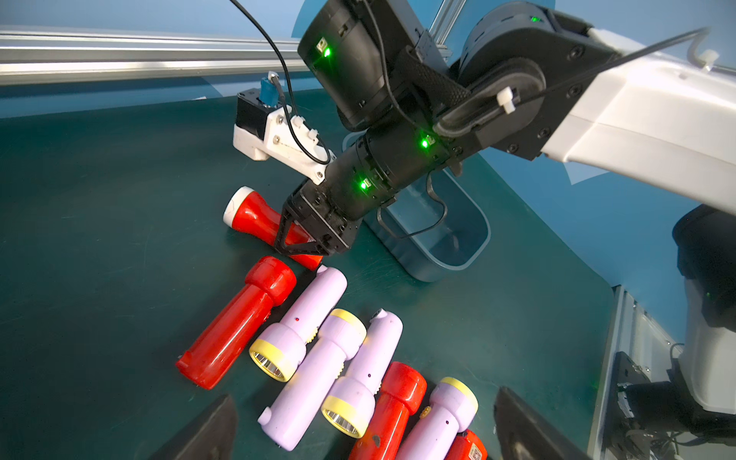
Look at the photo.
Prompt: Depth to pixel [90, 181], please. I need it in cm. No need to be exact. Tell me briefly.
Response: Looks like 26 cm.

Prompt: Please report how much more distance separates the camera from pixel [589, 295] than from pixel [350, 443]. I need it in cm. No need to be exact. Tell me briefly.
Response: Just about 30 cm.

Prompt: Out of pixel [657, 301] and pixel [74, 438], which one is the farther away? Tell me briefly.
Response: Farther: pixel [657, 301]

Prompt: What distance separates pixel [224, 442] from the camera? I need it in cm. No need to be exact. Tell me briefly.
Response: Estimated at 8 cm.

